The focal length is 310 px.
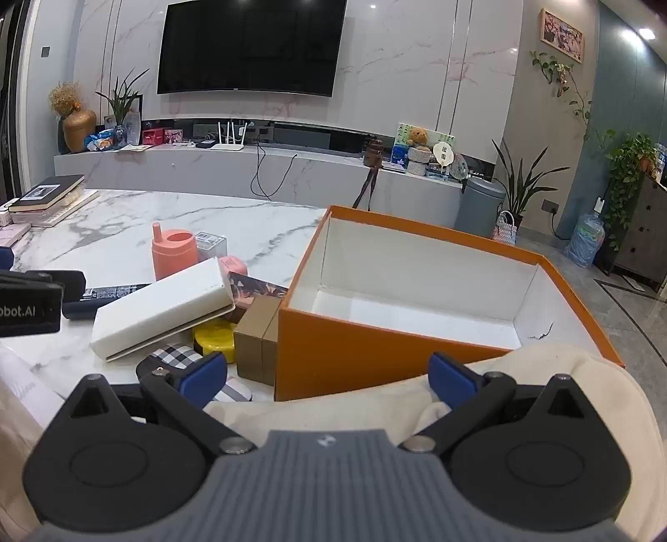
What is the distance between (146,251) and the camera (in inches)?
17.61

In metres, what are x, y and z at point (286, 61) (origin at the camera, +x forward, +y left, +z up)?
(1.573, 0.261, 1.348)

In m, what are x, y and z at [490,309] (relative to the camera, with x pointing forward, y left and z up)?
(0.410, -0.235, -0.044)

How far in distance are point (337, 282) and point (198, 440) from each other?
36.5 cm

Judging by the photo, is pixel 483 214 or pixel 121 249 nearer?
pixel 121 249

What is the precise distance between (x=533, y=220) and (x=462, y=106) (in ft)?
3.54

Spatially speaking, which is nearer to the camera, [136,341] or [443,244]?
[136,341]

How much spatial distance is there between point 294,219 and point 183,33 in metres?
1.95

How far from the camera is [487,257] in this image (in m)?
0.37

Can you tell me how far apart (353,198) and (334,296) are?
5.066 feet

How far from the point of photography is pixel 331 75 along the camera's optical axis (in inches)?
63.66

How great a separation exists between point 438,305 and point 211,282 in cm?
30.0

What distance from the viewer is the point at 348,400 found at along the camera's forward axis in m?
0.13

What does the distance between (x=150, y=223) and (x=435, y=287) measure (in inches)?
20.63

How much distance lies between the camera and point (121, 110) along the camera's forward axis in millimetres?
1671

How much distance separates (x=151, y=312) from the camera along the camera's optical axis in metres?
0.26

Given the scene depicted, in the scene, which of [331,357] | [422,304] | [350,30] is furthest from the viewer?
[350,30]

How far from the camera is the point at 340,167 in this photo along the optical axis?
176.3 centimetres

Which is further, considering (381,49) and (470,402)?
(381,49)

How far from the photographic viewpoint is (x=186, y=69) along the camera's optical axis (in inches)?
62.20

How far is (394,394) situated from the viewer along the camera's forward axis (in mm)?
128

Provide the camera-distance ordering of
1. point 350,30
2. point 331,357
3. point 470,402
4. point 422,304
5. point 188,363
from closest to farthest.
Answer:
point 470,402 < point 331,357 < point 188,363 < point 422,304 < point 350,30

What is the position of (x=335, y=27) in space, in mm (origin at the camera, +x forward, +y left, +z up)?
(1438, -42, 1535)
